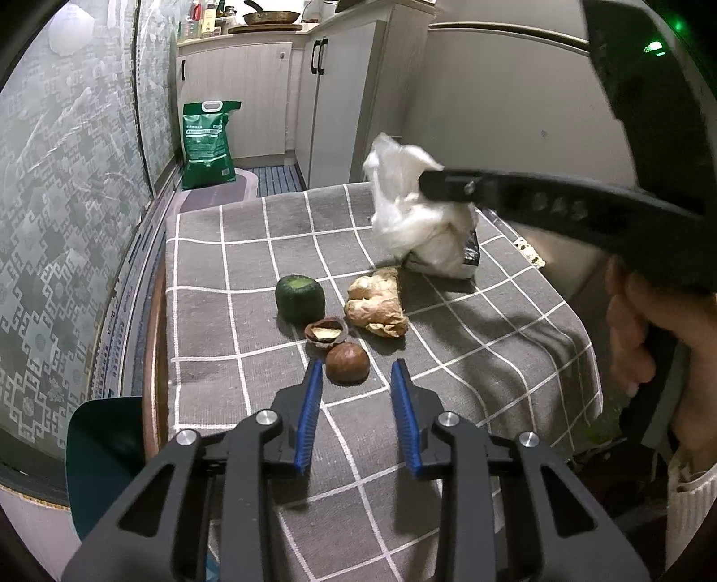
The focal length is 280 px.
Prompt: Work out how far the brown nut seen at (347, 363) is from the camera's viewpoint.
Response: It's about 12.3 centimetres away.

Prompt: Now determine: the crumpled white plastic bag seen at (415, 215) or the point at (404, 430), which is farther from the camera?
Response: The farther one is the crumpled white plastic bag seen at (415, 215).

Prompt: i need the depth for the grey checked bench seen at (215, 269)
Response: The camera is 15.2 centimetres from the grey checked bench seen at (215, 269).

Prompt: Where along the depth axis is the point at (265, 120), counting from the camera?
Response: Maybe 107.2 centimetres.

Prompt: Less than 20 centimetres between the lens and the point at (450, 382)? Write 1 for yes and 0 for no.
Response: 1

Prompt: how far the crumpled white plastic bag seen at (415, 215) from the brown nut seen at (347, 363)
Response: Estimated: 8.7 centimetres.

